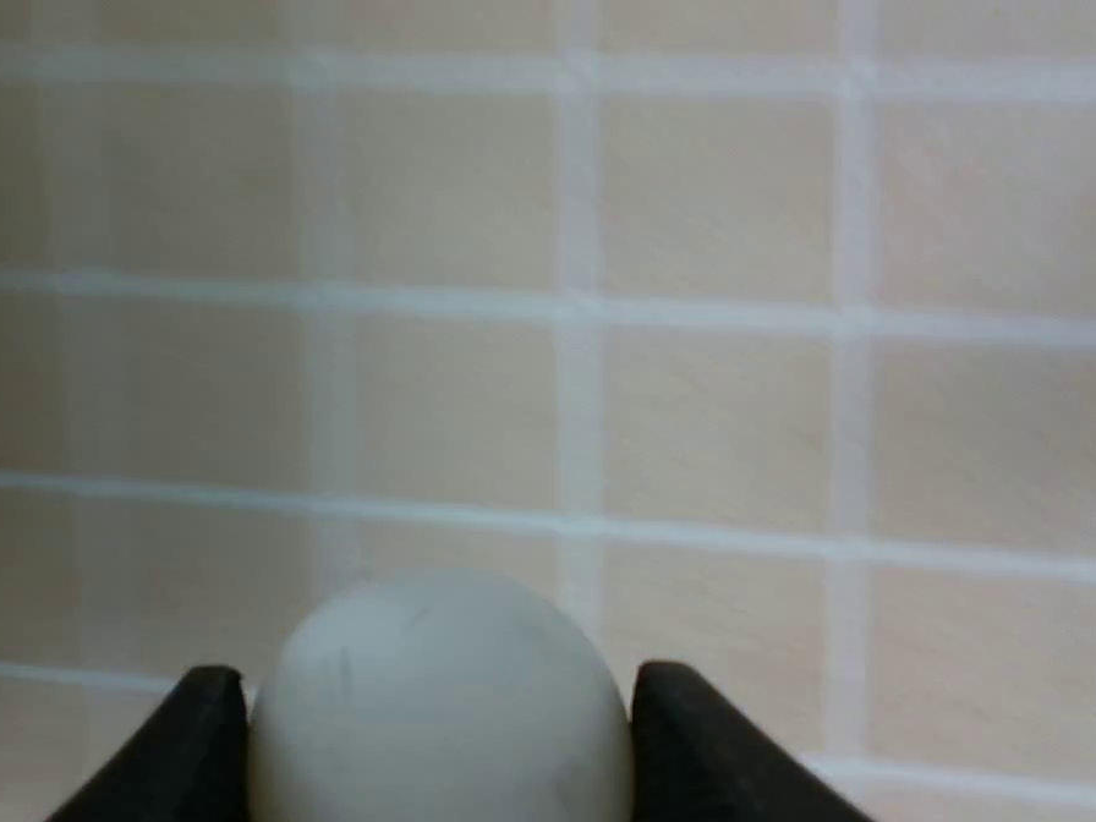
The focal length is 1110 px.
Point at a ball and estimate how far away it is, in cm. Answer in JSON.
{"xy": [438, 717], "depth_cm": 10.1}
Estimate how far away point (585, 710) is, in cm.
10.6
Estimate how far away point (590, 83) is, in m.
0.20
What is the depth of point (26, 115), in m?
0.21
